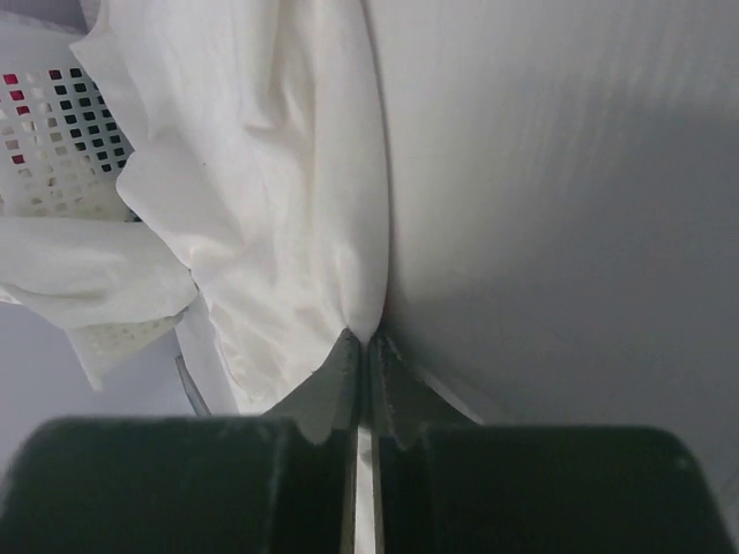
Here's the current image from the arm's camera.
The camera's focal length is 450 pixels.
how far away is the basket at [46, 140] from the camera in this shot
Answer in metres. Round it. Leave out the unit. 0.33
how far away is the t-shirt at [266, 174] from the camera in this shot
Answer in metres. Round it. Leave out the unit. 0.15
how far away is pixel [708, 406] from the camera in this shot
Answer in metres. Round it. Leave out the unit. 0.07
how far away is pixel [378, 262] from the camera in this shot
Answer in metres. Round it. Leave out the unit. 0.13
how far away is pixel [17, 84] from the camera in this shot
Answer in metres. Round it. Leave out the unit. 0.31
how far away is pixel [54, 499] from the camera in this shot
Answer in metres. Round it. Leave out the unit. 0.03
